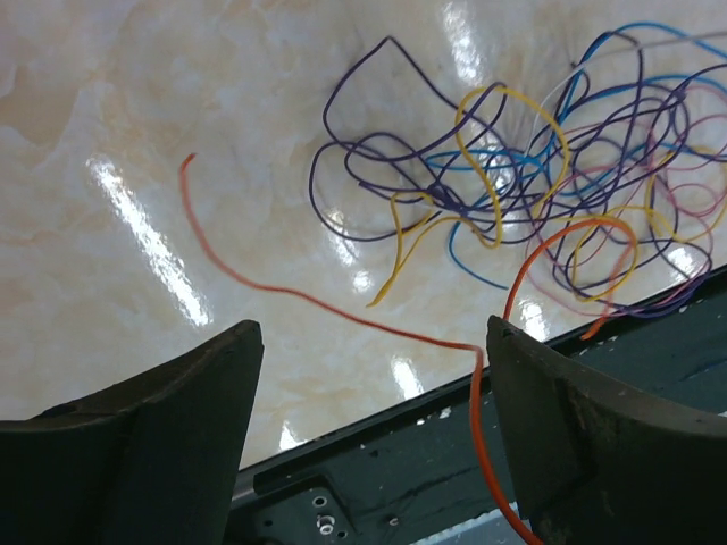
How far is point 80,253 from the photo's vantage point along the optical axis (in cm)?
23.1

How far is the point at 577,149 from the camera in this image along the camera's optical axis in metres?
0.25

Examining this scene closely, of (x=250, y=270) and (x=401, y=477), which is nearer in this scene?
(x=250, y=270)

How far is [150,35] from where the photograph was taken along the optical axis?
0.650 feet

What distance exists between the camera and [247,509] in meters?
0.31

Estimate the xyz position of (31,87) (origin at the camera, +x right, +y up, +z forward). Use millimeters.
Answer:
(-153, 84, 199)

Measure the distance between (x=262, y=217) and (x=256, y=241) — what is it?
14 millimetres

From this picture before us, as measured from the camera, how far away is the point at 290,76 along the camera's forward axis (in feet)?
0.70

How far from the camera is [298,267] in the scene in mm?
254

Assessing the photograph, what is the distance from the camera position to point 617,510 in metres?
0.07

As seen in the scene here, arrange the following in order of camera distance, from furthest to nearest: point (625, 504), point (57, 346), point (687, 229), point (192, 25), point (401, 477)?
1. point (401, 477)
2. point (687, 229)
3. point (57, 346)
4. point (192, 25)
5. point (625, 504)

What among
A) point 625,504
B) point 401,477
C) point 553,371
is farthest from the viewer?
point 401,477

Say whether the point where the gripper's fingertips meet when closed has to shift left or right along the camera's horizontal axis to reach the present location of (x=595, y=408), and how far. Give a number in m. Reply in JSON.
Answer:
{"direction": "right", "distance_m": 0.038}

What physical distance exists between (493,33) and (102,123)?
0.643 feet

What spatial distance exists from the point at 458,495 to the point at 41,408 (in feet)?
0.95

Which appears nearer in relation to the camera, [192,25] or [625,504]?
[625,504]

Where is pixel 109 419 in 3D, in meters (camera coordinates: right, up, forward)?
(-0.040, -0.023, 0.068)

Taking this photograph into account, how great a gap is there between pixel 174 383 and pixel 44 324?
207 millimetres

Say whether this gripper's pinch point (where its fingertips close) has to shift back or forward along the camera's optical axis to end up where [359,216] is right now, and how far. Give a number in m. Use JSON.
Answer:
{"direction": "forward", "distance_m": 0.099}

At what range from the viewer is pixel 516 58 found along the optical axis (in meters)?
0.23

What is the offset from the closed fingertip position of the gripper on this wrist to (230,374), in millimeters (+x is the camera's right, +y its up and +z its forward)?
(-38, -8, -32)

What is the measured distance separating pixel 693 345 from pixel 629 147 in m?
0.17

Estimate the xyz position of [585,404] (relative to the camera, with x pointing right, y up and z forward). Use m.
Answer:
(0.039, -0.024, 0.079)

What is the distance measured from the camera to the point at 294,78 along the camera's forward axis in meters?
0.21

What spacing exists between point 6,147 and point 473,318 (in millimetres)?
266

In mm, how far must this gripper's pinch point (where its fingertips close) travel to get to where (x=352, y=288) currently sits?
117

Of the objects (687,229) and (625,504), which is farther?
(687,229)
